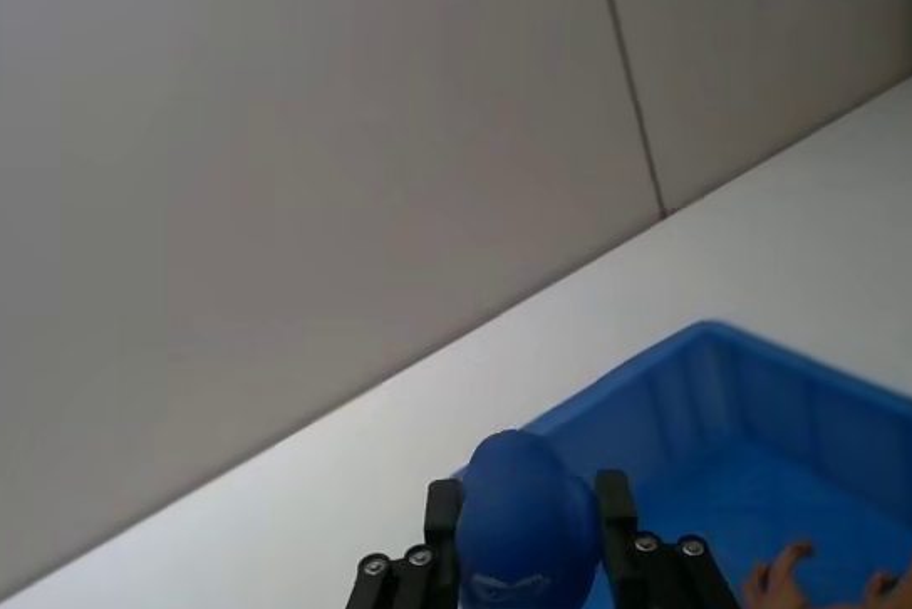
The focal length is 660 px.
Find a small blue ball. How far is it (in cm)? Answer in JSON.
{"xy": [528, 536], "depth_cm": 15.8}
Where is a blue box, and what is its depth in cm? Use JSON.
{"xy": [755, 448], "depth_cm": 35.2}
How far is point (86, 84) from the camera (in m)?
0.42
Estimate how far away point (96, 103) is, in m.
0.42
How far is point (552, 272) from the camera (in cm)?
62.1
